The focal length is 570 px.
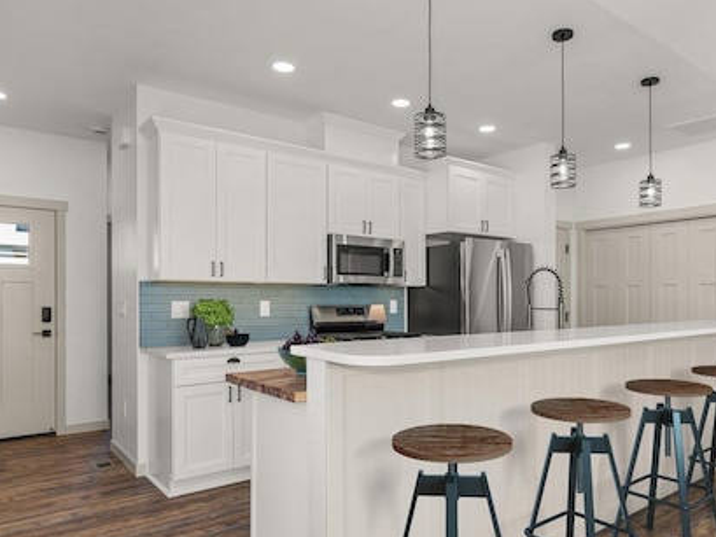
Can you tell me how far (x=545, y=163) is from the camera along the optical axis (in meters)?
5.34

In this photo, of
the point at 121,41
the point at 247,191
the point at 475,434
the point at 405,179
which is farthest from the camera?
the point at 405,179

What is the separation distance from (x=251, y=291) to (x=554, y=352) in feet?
8.55

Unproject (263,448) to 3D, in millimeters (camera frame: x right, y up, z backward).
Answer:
(-379, -737, -2306)

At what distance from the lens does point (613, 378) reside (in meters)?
2.82

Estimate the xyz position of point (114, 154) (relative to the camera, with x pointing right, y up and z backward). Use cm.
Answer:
(-182, 85, -451)

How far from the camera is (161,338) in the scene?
4077 mm

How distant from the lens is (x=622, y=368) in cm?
288

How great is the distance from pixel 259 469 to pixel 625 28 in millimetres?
2918

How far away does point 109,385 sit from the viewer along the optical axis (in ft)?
17.5

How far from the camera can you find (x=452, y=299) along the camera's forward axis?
4.88m

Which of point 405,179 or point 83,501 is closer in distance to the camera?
point 83,501

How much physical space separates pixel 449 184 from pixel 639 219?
2.13 m

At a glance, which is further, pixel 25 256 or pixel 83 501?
pixel 25 256

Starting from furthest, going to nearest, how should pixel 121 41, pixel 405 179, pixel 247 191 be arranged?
pixel 405 179, pixel 247 191, pixel 121 41

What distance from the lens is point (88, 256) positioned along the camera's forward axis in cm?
527

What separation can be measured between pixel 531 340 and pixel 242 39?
90.6 inches

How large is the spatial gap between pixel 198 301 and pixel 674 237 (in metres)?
4.39

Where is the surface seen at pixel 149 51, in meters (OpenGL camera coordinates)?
(-1.20, 1.25, -3.49)

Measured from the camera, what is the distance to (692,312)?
510 cm

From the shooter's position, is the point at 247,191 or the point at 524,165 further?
the point at 524,165

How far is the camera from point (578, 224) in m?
6.17

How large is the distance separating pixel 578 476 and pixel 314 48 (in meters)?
2.72
